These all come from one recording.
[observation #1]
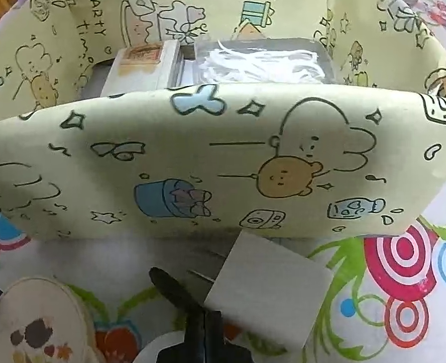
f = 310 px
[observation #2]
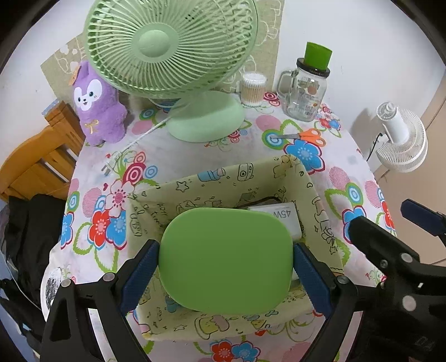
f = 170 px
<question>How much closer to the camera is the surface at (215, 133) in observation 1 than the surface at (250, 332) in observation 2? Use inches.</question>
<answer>1.0 inches</answer>
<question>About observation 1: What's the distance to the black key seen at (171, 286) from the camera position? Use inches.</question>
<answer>5.5 inches</answer>
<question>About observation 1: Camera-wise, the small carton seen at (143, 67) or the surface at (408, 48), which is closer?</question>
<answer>the surface at (408, 48)</answer>
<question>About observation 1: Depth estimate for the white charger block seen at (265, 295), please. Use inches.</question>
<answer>4.5 inches</answer>
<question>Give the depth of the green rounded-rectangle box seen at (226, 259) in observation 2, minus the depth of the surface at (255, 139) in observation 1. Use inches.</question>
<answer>0.9 inches</answer>
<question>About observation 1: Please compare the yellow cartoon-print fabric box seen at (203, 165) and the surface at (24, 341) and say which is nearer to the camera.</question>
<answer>the yellow cartoon-print fabric box seen at (203, 165)</answer>
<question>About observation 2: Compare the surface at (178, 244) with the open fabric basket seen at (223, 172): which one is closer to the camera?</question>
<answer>the surface at (178, 244)</answer>
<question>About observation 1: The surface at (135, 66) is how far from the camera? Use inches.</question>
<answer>7.3 inches</answer>
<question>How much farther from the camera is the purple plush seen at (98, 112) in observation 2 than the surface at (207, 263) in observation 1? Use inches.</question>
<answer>4.2 inches</answer>
